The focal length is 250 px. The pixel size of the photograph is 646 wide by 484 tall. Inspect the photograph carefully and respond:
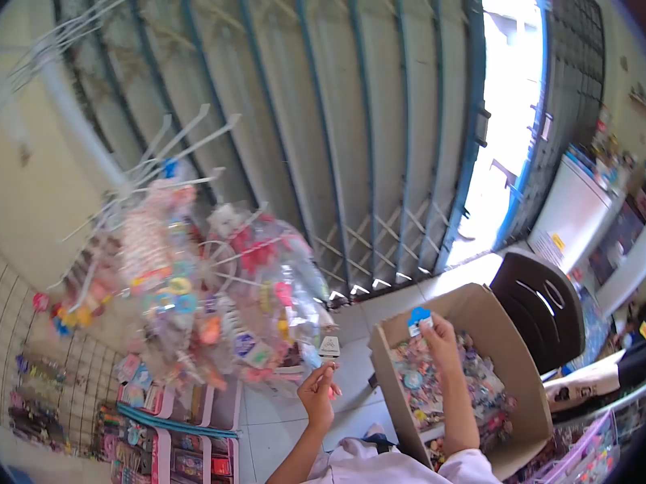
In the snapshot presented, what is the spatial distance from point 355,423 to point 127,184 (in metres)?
1.25

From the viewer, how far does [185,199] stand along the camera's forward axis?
1.012 ft

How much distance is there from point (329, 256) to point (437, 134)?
727 millimetres

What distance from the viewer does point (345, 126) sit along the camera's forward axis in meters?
0.79

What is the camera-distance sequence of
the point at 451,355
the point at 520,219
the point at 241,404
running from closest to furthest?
the point at 451,355 → the point at 241,404 → the point at 520,219

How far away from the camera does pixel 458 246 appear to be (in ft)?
5.47

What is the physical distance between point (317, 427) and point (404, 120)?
90.9 centimetres

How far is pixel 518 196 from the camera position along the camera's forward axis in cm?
114.4

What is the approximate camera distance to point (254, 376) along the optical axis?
1.351ft

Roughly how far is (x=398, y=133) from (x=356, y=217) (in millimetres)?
393

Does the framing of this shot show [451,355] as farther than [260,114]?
No

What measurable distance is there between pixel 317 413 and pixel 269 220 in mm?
407

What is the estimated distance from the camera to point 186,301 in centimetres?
22.9

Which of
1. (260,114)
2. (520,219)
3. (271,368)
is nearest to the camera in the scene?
(271,368)

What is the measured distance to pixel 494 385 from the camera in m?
0.55

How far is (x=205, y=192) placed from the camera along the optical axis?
0.80 meters

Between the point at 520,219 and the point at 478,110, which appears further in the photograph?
the point at 520,219

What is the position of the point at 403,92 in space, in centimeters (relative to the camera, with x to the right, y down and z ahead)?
(27.9, -49.7, 69.1)

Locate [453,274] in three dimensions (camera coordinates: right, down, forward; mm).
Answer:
(846, 212, 1447)

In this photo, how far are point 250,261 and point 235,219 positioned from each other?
0.16 metres

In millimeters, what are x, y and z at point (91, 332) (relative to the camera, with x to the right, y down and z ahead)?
(-813, 334, 544)

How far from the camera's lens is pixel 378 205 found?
1013mm

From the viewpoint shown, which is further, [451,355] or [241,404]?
[241,404]
